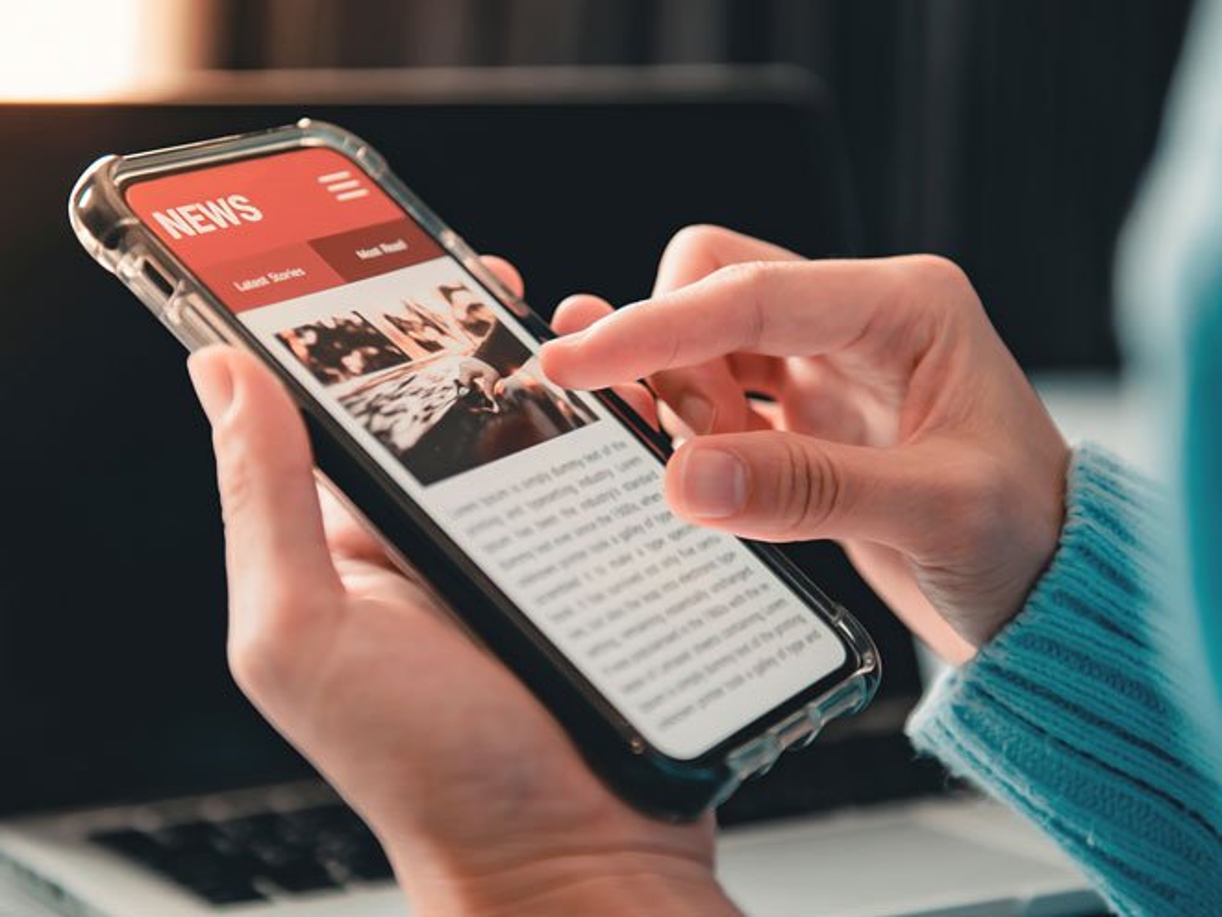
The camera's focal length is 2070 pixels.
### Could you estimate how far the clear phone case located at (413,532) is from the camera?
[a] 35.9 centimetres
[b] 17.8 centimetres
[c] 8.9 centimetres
a

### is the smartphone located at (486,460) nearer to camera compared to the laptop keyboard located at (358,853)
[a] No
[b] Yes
b

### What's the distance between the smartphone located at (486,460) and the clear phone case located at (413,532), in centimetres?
2.3 centimetres

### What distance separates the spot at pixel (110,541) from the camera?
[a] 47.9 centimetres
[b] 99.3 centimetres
a

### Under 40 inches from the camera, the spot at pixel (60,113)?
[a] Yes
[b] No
a

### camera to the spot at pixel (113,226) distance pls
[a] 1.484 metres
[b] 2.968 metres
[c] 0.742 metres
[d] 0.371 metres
d

